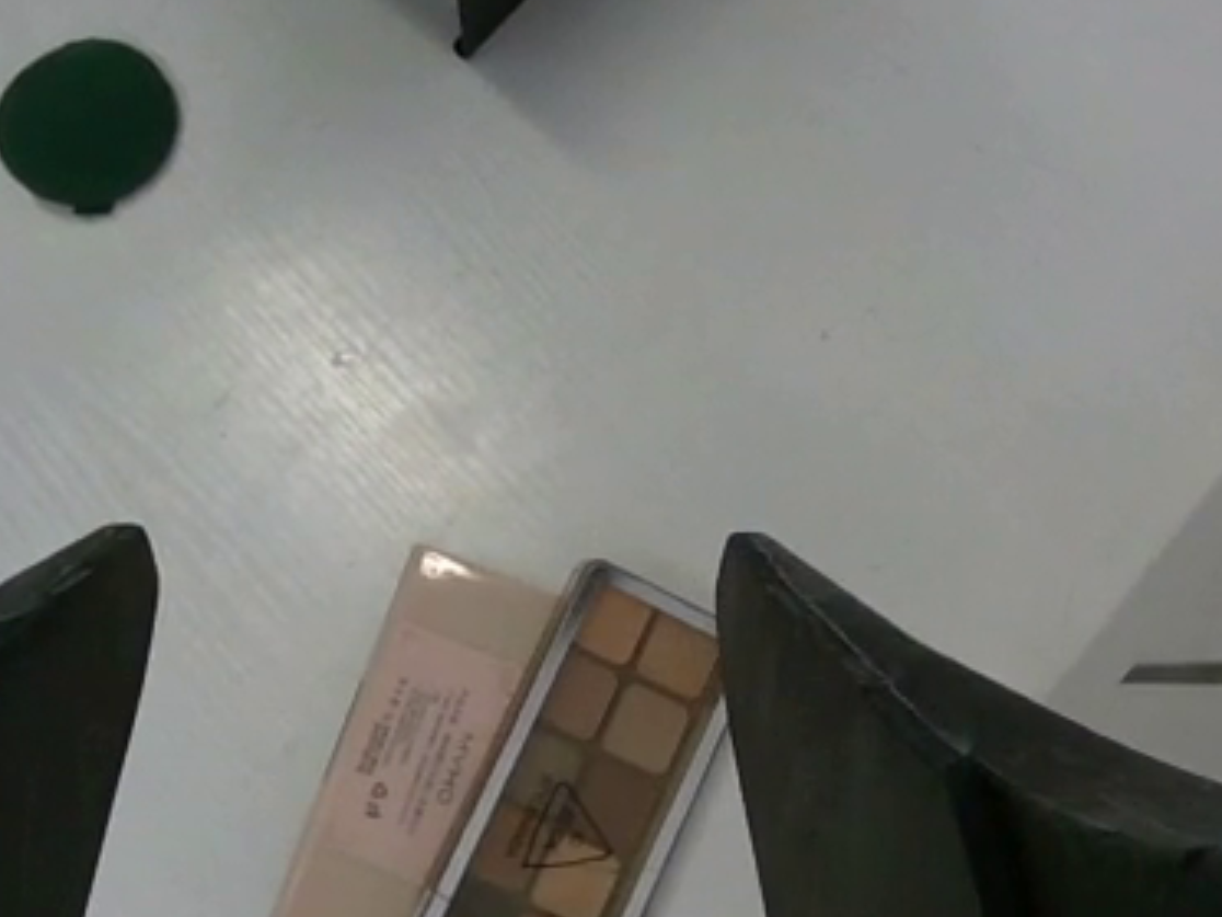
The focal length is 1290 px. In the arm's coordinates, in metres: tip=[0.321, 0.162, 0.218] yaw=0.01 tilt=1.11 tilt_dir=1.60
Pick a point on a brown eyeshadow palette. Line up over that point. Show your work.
Brown eyeshadow palette: at (599, 754)
Where the gripper would land: (500, 648)
Offset right in the picture ≈ 0.025 m
Offset up in the picture ≈ -0.027 m
Picture right, in the arm's axes = (cos(yaw), sin(yaw)) = (cos(0.01), sin(0.01)) = (1.000, 0.010)
Picture up, in the arm's axes = (-sin(yaw), cos(yaw)) = (-0.010, 1.000)
Move = offset right × picture right + offset up × picture up = 0.025 × (1.000, 0.010) + (-0.027) × (-0.010, 1.000) = (0.025, -0.027) m
New position = tip + move = (0.321, 0.162) + (0.025, -0.027) = (0.346, 0.135) m
Distance to move = √(0.025² + (-0.027)²) = 0.037 m
Already lined up (within 0.02 m)? 0.037 ≥ 0.02, so no
